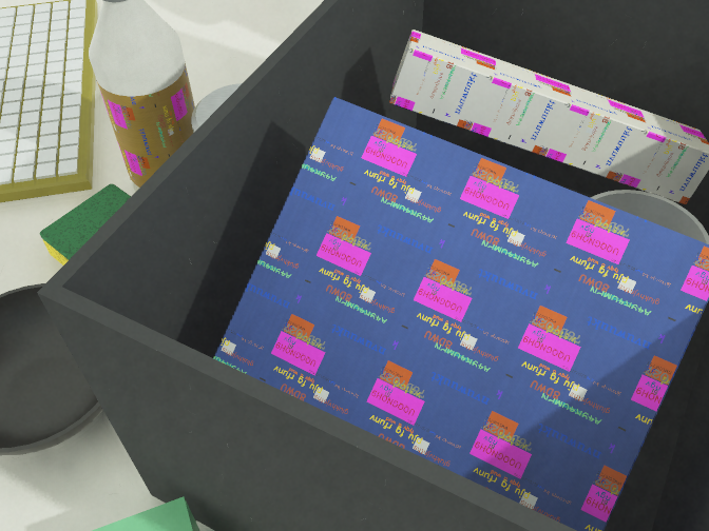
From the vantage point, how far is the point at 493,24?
1.908 ft

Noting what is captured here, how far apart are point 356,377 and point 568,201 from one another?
13.6cm

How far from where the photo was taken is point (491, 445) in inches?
14.34

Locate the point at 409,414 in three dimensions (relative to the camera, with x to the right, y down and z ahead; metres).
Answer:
(0.027, 0.074, 0.374)

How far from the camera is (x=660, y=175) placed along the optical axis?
49.4 cm

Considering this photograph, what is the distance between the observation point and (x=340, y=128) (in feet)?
1.310

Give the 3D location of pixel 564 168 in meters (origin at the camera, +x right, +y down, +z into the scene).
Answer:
(0.180, -0.084, 0.647)

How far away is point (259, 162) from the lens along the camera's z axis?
445mm

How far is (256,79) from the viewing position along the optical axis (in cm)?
41.2

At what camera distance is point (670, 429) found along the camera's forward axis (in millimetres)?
514

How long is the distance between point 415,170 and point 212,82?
1.443ft

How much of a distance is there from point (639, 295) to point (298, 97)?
23.0 centimetres

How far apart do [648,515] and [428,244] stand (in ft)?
0.797

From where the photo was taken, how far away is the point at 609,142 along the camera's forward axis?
48.6 cm

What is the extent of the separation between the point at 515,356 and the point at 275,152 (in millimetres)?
193

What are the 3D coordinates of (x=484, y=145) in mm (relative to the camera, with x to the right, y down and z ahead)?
(116, -107, 672)

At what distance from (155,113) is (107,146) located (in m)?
0.148

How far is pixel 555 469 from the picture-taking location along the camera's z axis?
357 millimetres
